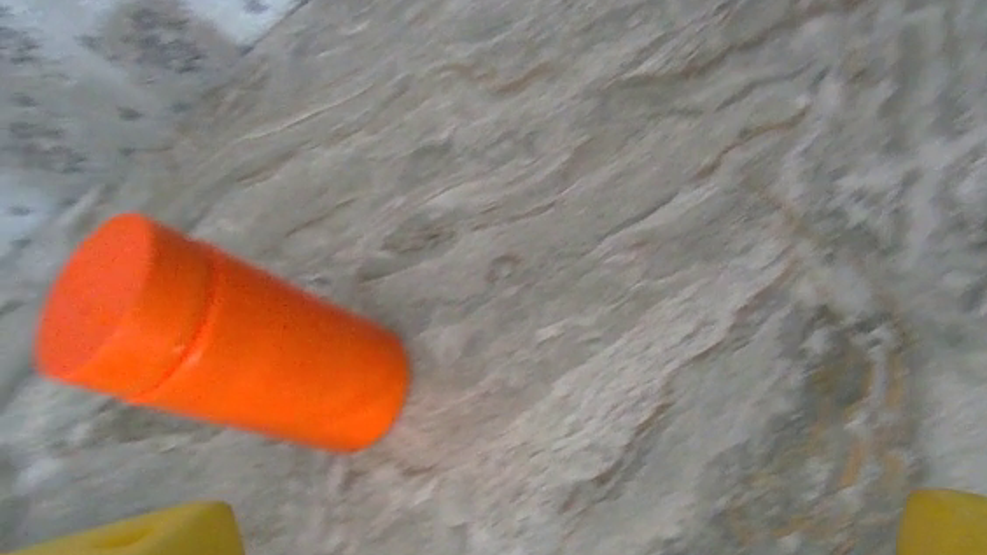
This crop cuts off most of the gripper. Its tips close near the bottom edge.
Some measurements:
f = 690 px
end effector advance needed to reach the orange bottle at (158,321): 9 cm
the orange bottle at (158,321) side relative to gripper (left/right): Left
